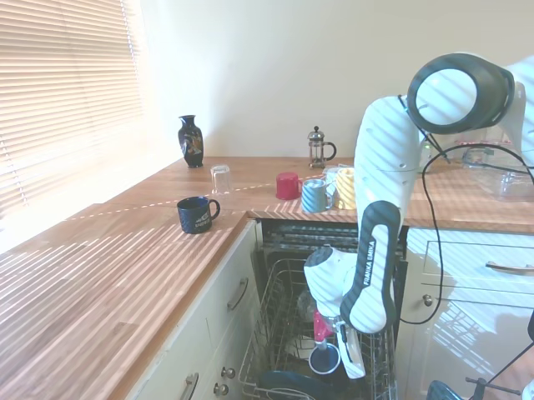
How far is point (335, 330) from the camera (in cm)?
72.8
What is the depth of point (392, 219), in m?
0.554
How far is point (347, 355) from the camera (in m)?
0.671
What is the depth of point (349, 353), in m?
0.680
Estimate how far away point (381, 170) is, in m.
0.563
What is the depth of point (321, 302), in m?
0.715
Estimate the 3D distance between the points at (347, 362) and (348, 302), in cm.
16.6
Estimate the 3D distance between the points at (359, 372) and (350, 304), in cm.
18.9
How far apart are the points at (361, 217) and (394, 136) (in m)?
0.149
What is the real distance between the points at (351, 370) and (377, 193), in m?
0.383
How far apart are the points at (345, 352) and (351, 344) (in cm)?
2.7
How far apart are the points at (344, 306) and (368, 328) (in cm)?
5.6
